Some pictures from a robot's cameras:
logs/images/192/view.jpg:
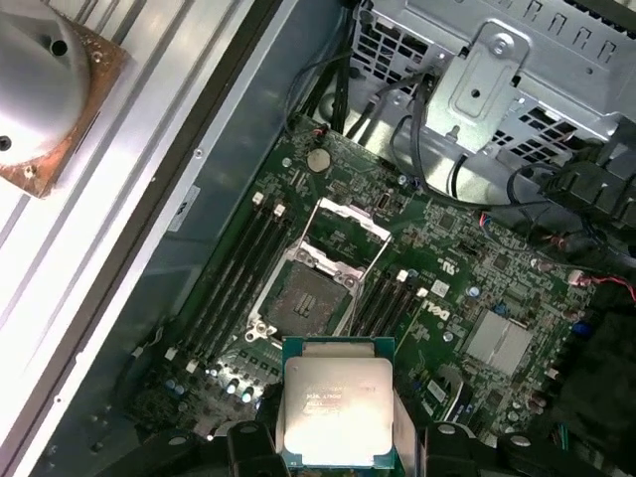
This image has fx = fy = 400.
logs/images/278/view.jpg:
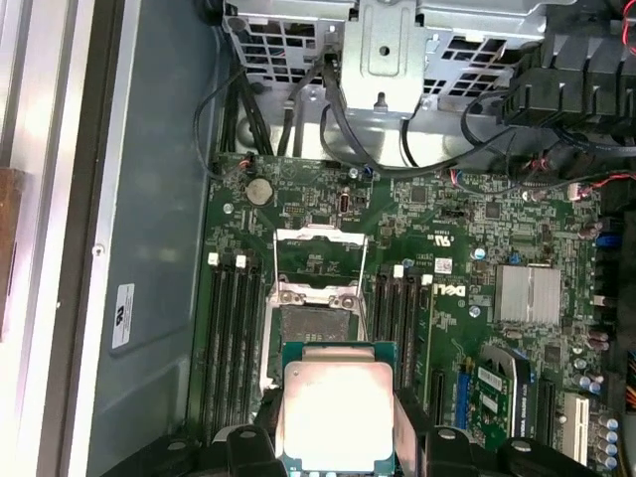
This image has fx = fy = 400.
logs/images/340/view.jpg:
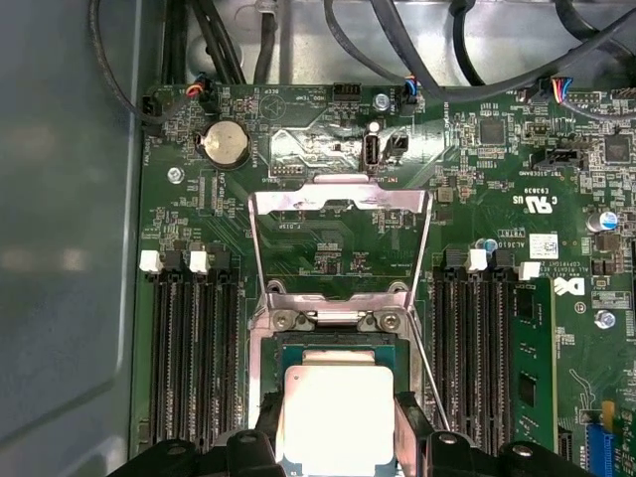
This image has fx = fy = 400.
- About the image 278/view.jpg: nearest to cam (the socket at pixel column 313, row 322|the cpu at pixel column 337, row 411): the cpu
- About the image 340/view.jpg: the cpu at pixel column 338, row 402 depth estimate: 149 millimeters
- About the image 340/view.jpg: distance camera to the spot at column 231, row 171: 181 millimeters
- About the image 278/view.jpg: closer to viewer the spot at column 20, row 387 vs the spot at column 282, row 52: the spot at column 282, row 52
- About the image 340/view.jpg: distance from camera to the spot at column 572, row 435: 172 millimeters
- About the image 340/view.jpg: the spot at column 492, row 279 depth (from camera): 168 millimeters
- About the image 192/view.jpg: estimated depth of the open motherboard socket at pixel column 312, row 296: 338 millimeters
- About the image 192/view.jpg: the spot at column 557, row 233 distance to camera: 334 millimeters
